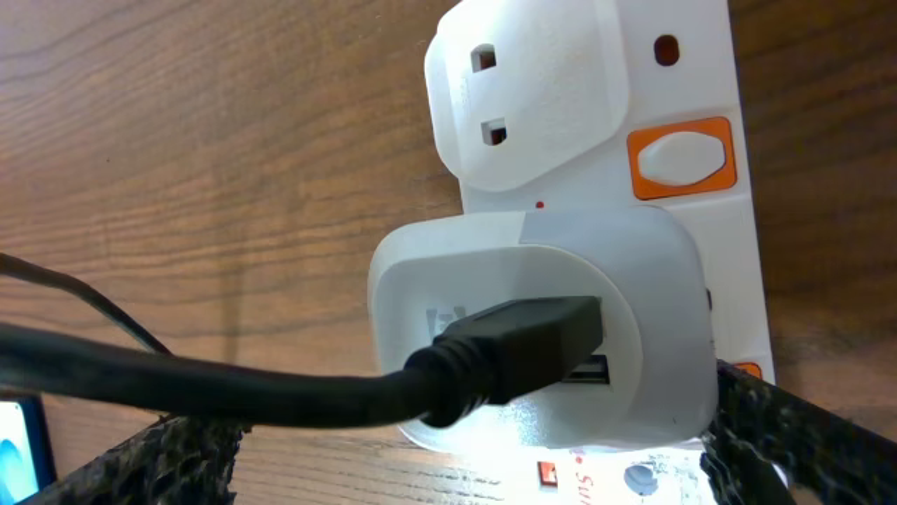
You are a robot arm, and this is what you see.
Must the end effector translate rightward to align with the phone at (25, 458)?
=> no
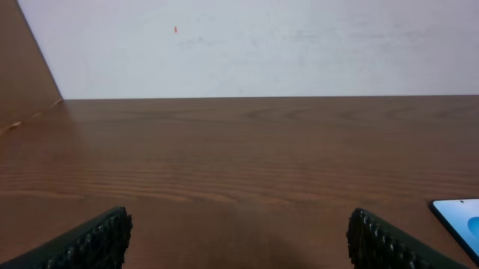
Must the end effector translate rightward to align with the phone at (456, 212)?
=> yes
